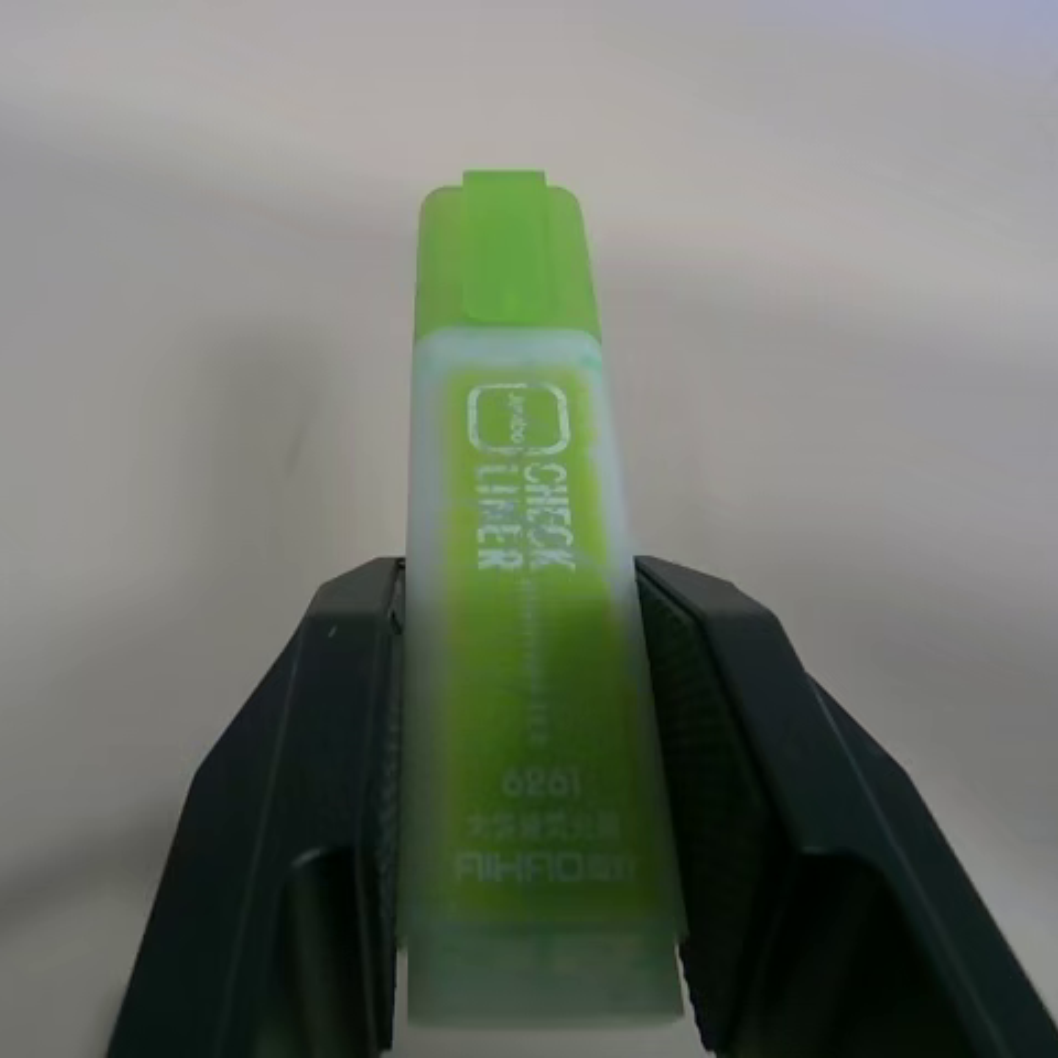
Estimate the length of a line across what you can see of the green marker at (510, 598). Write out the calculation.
Physical span ≈ 2.2 cm
Edge pixels: (408, 598), (635, 598)
Apparent span = 635 - 408 = 227 px
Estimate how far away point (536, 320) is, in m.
0.11
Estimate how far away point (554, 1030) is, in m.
0.07
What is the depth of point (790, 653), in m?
0.07
